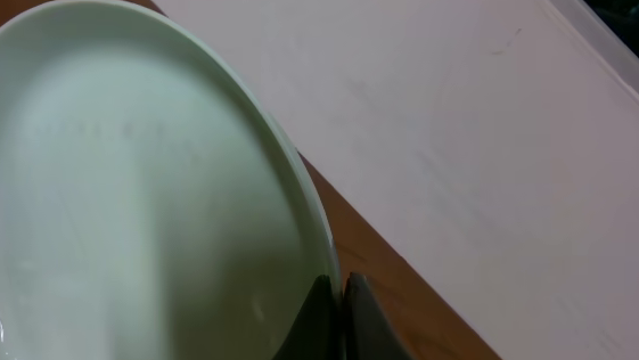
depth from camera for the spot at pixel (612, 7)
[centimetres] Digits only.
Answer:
35.4
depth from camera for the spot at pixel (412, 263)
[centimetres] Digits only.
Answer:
55.9
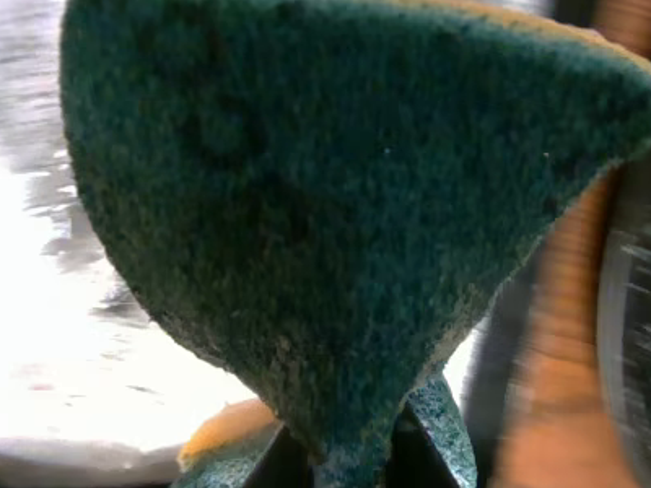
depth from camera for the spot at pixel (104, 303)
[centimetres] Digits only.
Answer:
18.0
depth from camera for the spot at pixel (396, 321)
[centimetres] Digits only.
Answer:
6.6
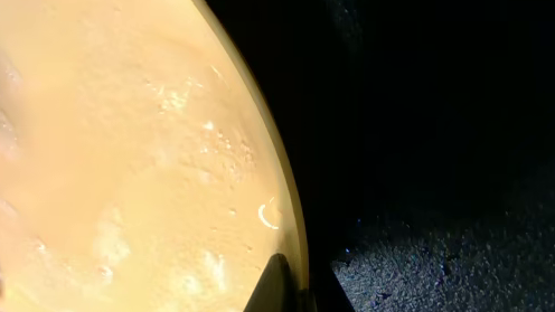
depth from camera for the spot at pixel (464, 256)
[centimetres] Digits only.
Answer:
9.2
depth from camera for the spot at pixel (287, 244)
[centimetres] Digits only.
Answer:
9.8
